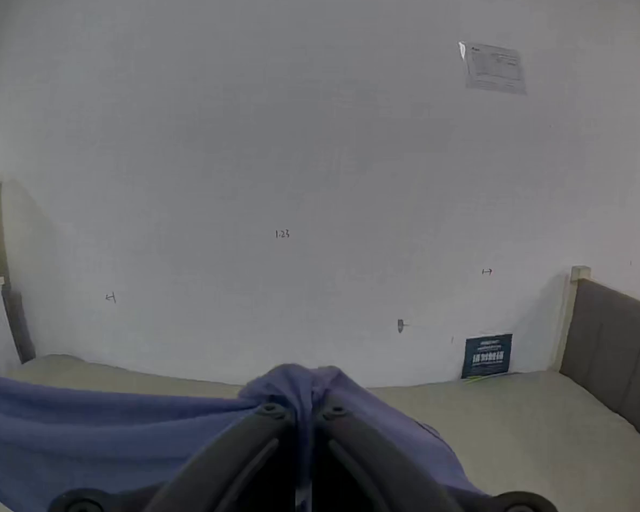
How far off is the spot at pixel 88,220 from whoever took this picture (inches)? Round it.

34

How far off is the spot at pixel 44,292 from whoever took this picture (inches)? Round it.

37

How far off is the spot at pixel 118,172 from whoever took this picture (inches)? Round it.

33

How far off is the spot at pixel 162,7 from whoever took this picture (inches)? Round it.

29

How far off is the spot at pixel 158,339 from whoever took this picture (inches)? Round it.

36

